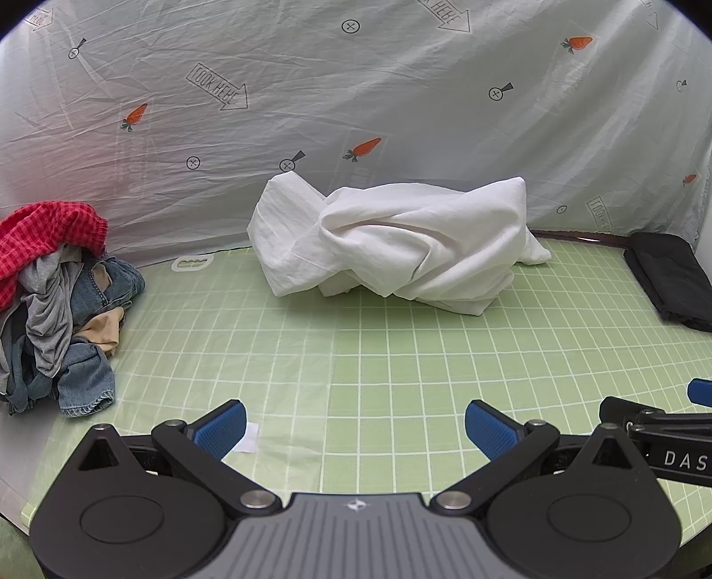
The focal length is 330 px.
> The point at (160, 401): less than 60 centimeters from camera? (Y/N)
Y.
